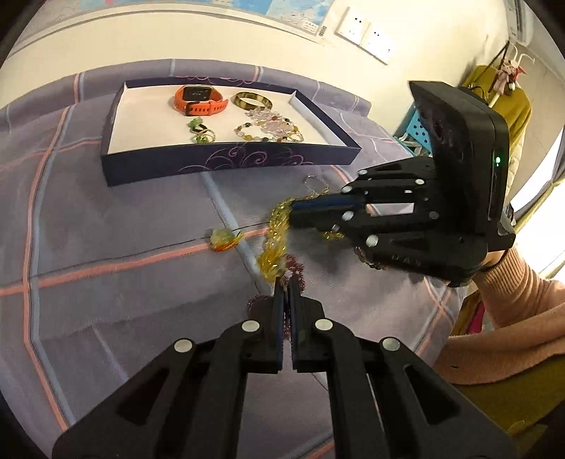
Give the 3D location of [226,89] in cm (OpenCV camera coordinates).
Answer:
(-8.9, -21.5, 27.9)

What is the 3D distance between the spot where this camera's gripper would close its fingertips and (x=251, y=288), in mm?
21

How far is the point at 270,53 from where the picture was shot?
1.092 feet

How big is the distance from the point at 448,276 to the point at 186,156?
200 mm

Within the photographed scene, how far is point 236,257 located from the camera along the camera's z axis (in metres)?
0.143

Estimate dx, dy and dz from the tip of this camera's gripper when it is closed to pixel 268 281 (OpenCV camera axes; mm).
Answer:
(-10, 0, 10)

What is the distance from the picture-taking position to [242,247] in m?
0.150

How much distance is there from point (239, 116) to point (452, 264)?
28.1 centimetres

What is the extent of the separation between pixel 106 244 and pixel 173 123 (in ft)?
0.526

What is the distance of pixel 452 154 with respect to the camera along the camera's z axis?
0.087 m

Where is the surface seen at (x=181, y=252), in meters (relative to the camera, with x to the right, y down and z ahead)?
(-0.067, 0.016, 0.129)

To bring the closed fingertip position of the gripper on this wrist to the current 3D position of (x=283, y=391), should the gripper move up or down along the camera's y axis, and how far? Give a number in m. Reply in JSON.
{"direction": "down", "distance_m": 0.060}

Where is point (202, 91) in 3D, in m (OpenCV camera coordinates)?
(-0.112, -0.187, 0.240)

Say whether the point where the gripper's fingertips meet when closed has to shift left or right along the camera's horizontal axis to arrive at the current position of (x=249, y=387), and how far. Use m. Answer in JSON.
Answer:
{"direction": "left", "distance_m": 0.019}

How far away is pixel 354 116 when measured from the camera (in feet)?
1.539

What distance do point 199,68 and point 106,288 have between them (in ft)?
1.185

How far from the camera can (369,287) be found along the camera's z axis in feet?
0.555

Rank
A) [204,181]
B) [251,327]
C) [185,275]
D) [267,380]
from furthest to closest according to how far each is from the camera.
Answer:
[204,181], [185,275], [267,380], [251,327]

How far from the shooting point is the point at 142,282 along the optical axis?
4.20 inches

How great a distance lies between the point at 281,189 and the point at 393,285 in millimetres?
140

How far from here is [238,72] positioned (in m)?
0.320

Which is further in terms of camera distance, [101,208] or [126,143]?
[126,143]

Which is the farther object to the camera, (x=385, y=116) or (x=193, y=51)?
(x=385, y=116)

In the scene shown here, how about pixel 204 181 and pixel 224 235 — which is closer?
pixel 224 235

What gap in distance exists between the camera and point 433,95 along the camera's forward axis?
0.253 feet

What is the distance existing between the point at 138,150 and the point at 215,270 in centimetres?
10.4

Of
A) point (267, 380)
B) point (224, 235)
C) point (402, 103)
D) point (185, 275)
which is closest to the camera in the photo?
point (267, 380)
